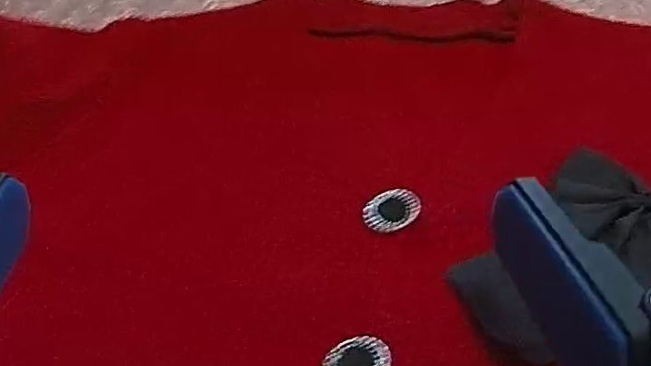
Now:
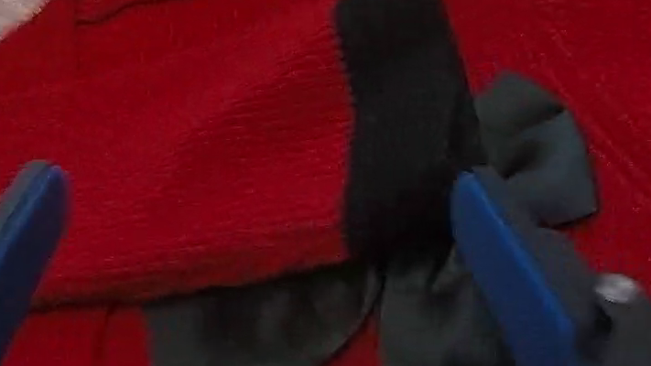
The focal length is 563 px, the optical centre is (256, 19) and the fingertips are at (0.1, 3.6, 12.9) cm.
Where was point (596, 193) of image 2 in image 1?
out of view
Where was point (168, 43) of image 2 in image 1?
[419, 70]
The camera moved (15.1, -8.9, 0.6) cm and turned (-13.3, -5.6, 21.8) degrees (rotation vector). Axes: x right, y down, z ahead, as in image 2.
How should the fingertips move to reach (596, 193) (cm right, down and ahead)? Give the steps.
Same point in image 1: out of view, so can't triangulate
Depth ≈ 12.7 cm
Right of the camera ≈ 9.2 cm
Down from the camera ≈ 4.7 cm
From the fingertips = (right, down, depth) − fingertips = (9.2, 4.7, 12.7) − (0.1, 3.6, 12.9) = (9.1, 1.1, -0.2) cm
Between the fingers? no
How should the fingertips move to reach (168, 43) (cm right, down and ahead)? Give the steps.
Same point in image 1: (419, 70)
Lens distortion: small
Corrected for the turn = (419, 70) rotated by (13.3, 5.6, -21.8) degrees = (466, -138)
Parallax in x = 466 − 168 = 298 px
Pixels from centre = 466 − 256 = 210 px
Depth = (focal length × move right − pixels from centre × move ahead) / parallax = (563 × 15.1 − 210 × 0.6) / 298 = (8501.3 − 126) / 298 = 8375.3 / 298 = 28.1 cm
Right of the camera = (x − centre x) × depth / focal length = (168 − 256) × 28.1 / 563 = -4.4 cm
Down from the camera = (y − centre y) × depth / focal length = (43 − 19) × 28.1 / 563 = 1.2 cm
From the fingertips = (right, down, depth) − fingertips = (-4.4, 1.2, 28.1) − (0.1, 3.6, 12.9) = (-4.5, -2.4, 15.2) cm
Between the fingers? no
